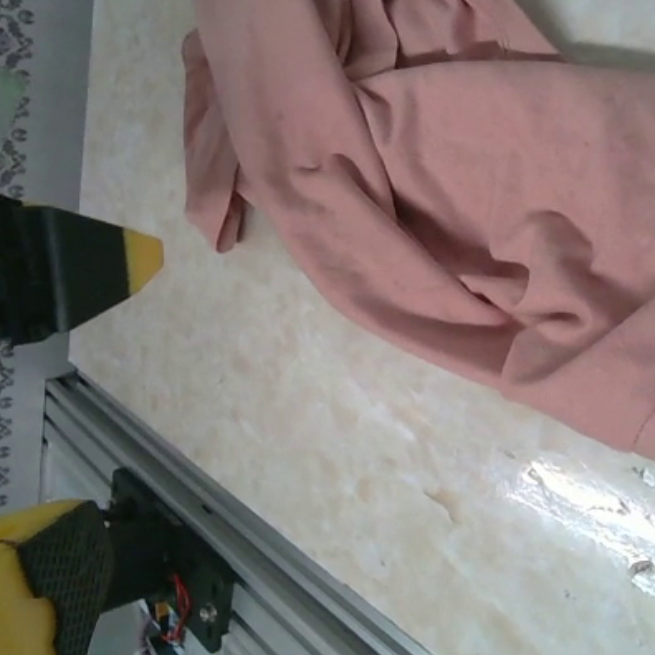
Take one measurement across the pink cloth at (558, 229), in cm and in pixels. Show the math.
Real size ≈ 13.3 cm
Endpoints: (490, 384), (629, 73)
Size in the image = √((629 - 490)² + (384 - 73)²) = 341 px
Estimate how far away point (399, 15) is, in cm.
34.2
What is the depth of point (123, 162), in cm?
59.8
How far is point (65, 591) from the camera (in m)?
0.084
